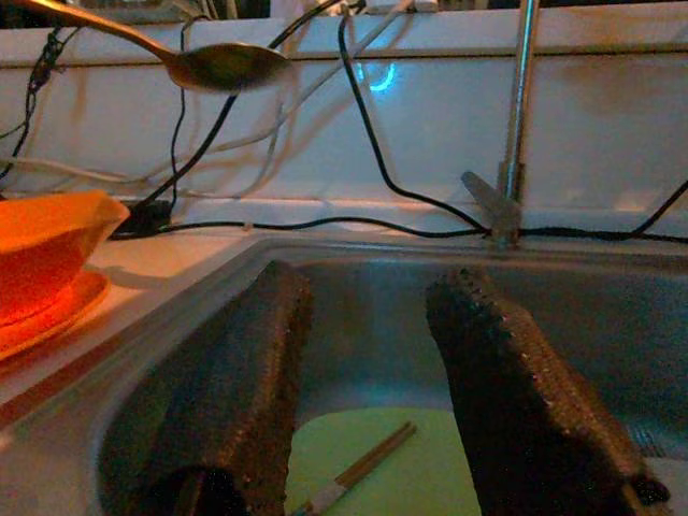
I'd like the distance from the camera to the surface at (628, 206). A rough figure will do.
About 48 cm
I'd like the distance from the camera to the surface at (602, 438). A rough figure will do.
About 6 cm
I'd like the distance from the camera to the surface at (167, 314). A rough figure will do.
About 29 cm
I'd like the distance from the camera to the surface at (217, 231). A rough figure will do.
About 52 cm
